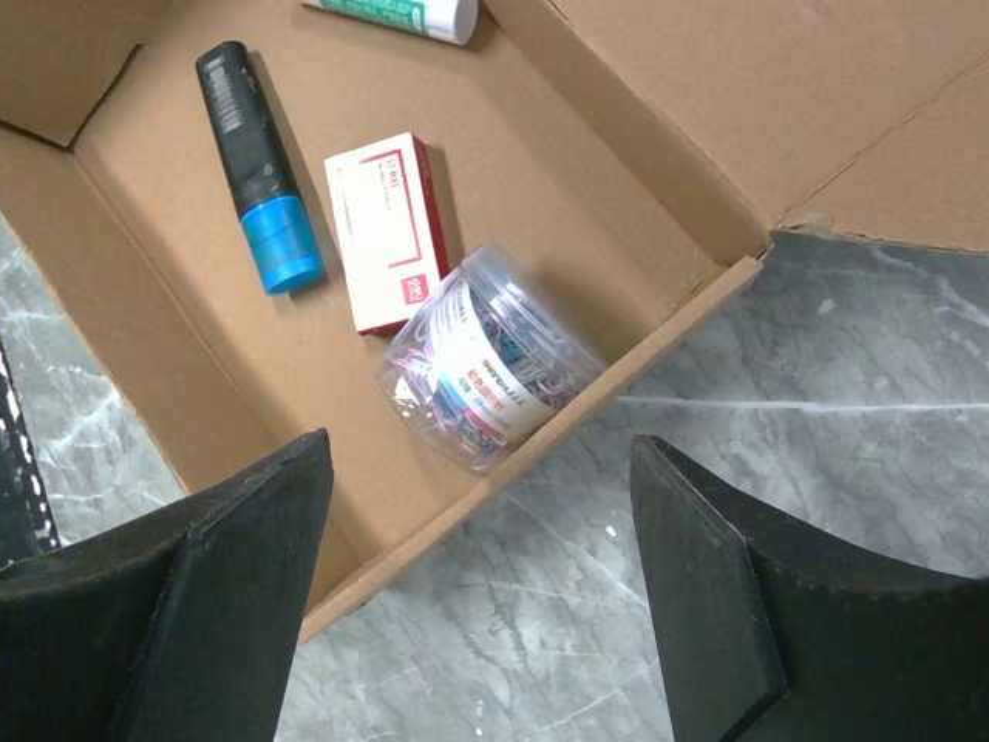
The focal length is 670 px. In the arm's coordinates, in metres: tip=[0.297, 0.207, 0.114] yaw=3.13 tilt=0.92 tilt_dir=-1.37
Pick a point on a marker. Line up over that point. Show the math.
Marker: pixel (255, 163)
Spot straight below the gripper: (526, 437)
Offset right in the picture ≈ -0.120 m
Offset up in the picture ≈ 0.101 m
Picture right, in the arm's axes = (cos(yaw), sin(yaw)) = (cos(3.13), sin(3.13)) = (-1.000, 0.012)
Picture up, in the arm's axes = (-sin(yaw), cos(yaw)) = (-0.012, -1.000)
Move = offset right · picture right + offset up · picture up = -0.120 · (-1.000, 0.012) + 0.101 · (-0.012, -1.000) = (0.119, -0.102) m
Goal = tip + move = (0.297, 0.207) + (0.119, -0.102) = (0.416, 0.105) m
Length of the move = √(0.119² + (-0.102)²) = 0.157 m
Lined up already (within 0.02 m)? 0.157 ≥ 0.02, so no
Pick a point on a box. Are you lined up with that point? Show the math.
Box: pixel (377, 176)
Spot straight below the gripper: (526, 437)
Offset right in the picture ≈ -0.068 m
Offset up in the picture ≈ 0.091 m
Picture right, in the arm's axes = (cos(yaw), sin(yaw)) = (cos(3.13), sin(3.13)) = (-1.000, 0.012)
Picture up, in the arm's axes = (-sin(yaw), cos(yaw)) = (-0.012, -1.000)
Move = offset right · picture right + offset up · picture up = -0.068 · (-1.000, 0.012) + 0.091 · (-0.012, -1.000) = (0.067, -0.092) m
Goal = tip + move = (0.297, 0.207) + (0.067, -0.092) = (0.364, 0.115) m
Length of the move = √(0.067² + (-0.092)²) = 0.114 m
Lined up (within 0.02 m)? 0.114 ≥ 0.02, so no
